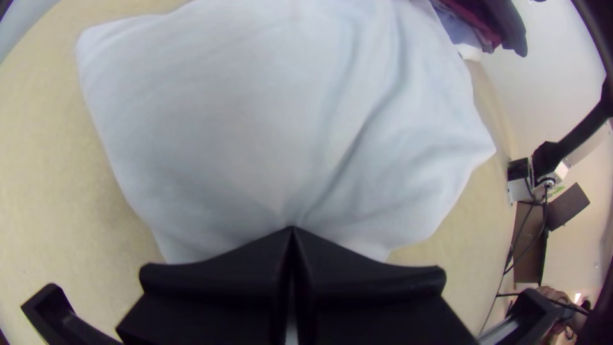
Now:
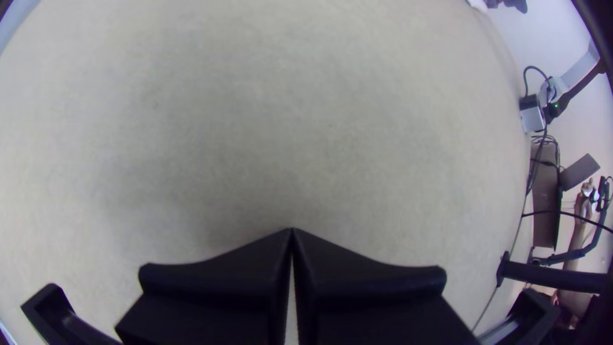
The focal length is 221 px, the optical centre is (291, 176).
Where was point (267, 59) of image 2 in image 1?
hidden
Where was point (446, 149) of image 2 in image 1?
hidden
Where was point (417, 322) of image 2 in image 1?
on the gripper
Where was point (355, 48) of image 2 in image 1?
hidden
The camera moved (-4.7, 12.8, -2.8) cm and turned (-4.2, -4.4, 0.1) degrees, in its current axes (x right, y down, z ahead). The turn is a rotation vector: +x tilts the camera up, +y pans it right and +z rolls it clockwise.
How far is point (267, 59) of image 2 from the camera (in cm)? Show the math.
In image 1: hidden, so can't triangulate
Estimated depth ≈ 11.8 cm
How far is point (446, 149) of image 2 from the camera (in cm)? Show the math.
In image 1: hidden, so can't triangulate
Estimated depth ≈ 15.7 cm
